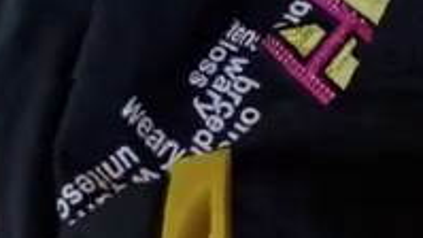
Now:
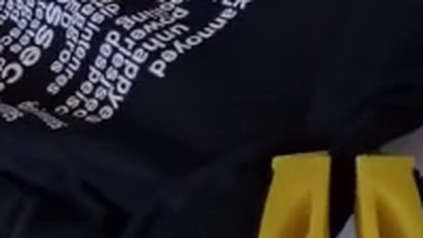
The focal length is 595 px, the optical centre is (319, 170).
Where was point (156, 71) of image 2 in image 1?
moved
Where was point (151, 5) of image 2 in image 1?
moved
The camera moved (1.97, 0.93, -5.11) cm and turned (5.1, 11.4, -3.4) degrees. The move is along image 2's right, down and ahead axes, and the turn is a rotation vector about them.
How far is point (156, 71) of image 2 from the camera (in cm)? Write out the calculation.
In image 1: it moved, so can't triangulate
Depth by eye ≈ 31.2 cm
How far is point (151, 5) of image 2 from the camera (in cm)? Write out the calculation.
In image 1: it moved, so can't triangulate
Depth by eye ≈ 34.0 cm
